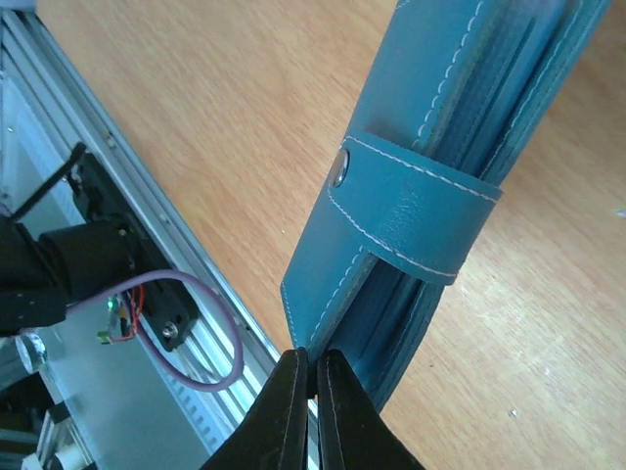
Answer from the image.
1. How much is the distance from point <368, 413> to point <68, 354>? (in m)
It comes to 0.644 m.
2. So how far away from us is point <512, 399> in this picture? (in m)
I'd say 0.171 m.
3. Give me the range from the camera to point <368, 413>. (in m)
Its depth is about 0.060 m.
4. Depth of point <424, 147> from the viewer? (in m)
0.071 m, roughly.
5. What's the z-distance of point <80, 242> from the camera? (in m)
That's 0.303 m.
